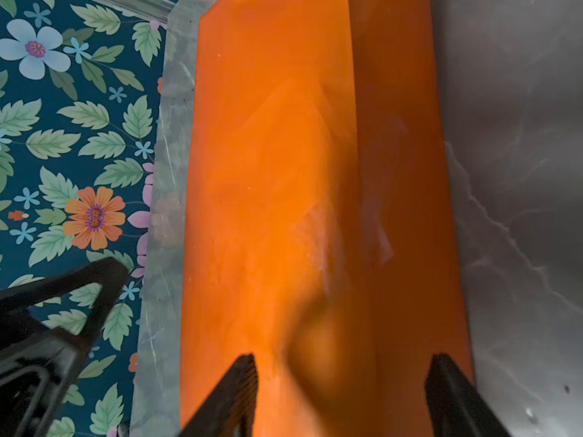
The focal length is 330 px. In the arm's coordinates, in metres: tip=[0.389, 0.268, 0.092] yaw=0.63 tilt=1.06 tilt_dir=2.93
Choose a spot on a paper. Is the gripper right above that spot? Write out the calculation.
Paper: pixel (306, 152)
Where the gripper would land: (360, 364)
Offset right in the image ≈ -0.009 m
Offset up in the image ≈ 0.062 m
Image right, in the arm's axes = (cos(yaw), sin(yaw)) = (cos(0.63), sin(0.63)) = (0.808, 0.589)
Image up, in the arm's axes = (-sin(yaw), cos(yaw)) = (-0.589, 0.808)
Move = offset right × image right + offset up × image up = -0.009 × (0.808, 0.589) + 0.062 × (-0.589, 0.808) = (-0.044, 0.045) m
Target = tip + move = (0.389, 0.268) + (-0.044, 0.045) = (0.345, 0.313) m
Length of the move = √((-0.044)² + 0.045²) = 0.063 m
Lined up (within 0.02 m)? 0.063 ≥ 0.02, so no
